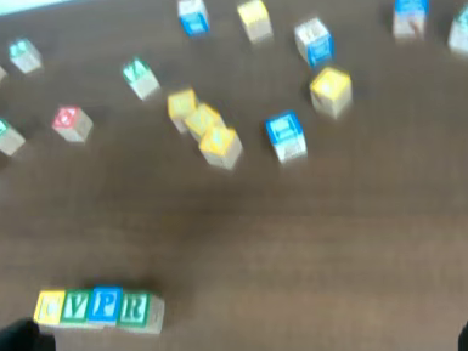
<question>Does the yellow cube seen at <330, 88> measure wider than 3 inches across? (yes/no)</question>
<answer>No.</answer>
